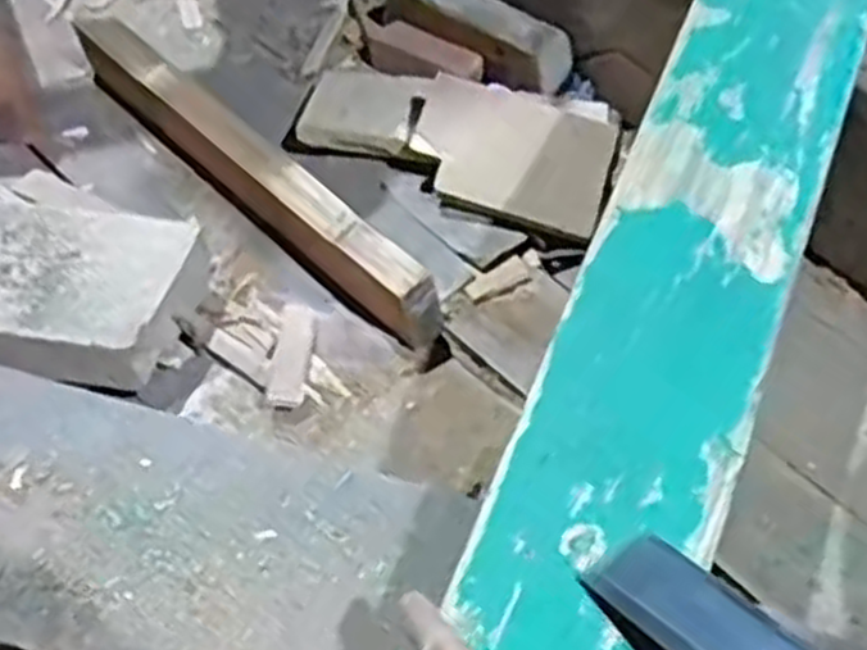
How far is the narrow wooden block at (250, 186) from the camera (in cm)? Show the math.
Opposite edges: (74, 24), (439, 328)
Actual size ≈ 33.8 cm
Apparent size = √((439 − 74)² + (328 − 24)²) = 475 px
Focal length ≈ 1000 px
Depth = focal length × actual size ÷ apparent size = 1000 × 33.8 ÷ 475 = 71.2 cm
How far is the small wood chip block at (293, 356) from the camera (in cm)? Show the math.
Opposite edges: (300, 304), (282, 409)
Actual size ≈ 6.8 cm
Apparent size = √((300 − 282)² + (409 − 304)²) = 107 px
Depth = focal length × actual size ÷ apparent size = 1000 × 6.8 ÷ 107 = 63.6 cm
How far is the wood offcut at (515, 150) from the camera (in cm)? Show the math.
Opposite edges: (415, 129), (608, 179)
Actual size ≈ 14.6 cm
Apparent size = √((608 − 415)² + (179 − 129)²) = 199 px
Depth = focal length × actual size ÷ apparent size = 1000 × 14.6 ÷ 199 = 73.4 cm
